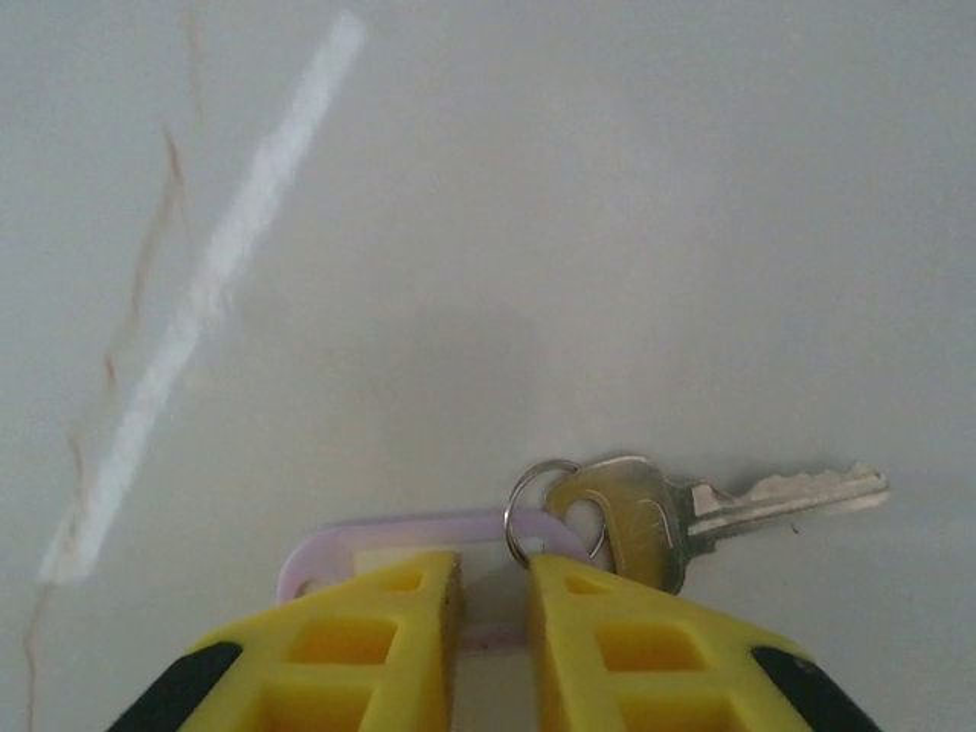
If the lilac plastic tag seen at (359, 542) is dragged toward the key seen at (717, 500), which side of the lilac plastic tag seen at (359, 542) trails, left or right?
=> left
Taking error as where the robot ended minus where it should be, in image x increasing rightward: if it should be at the key seen at (717, 500) but ended at the lilac plastic tag seen at (359, 542), is the error positive or negative?
=> negative
